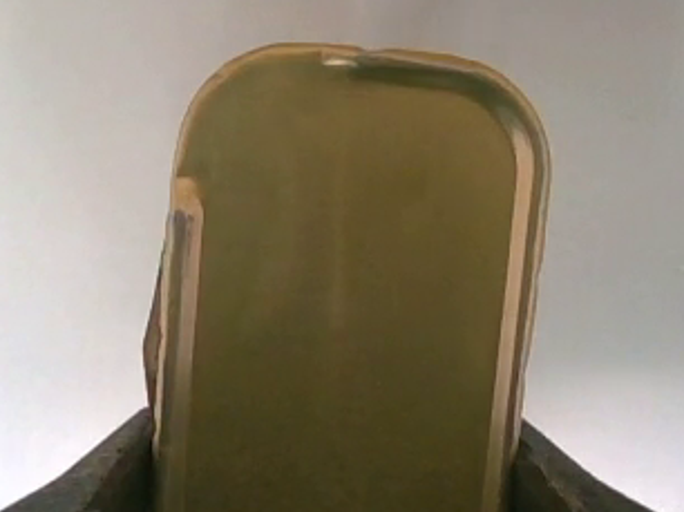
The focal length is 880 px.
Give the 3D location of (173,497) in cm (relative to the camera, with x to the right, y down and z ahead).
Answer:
(-2.3, 3.3, 11.7)

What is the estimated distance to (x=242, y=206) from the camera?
0.387 ft

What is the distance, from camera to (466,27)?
0.208 m

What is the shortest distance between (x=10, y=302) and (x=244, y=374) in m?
0.131

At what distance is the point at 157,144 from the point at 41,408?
0.076 metres

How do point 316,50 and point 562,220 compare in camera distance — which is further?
point 562,220

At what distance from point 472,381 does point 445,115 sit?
3.6 centimetres

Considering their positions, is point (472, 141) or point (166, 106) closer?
point (472, 141)

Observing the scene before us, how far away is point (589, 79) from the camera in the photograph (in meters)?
0.206

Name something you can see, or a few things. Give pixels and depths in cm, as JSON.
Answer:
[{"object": "flat gold rounded-rectangular tin", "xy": [343, 352], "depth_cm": 11.7}]

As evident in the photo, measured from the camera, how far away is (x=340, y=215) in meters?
0.118

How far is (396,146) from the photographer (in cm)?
11.8

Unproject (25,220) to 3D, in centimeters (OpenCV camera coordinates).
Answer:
(-8.1, -0.9, 22.4)

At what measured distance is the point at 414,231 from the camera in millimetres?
117

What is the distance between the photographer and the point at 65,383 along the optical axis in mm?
225

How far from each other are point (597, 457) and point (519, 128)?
12.0 cm

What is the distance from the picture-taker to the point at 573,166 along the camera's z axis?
20.7 centimetres
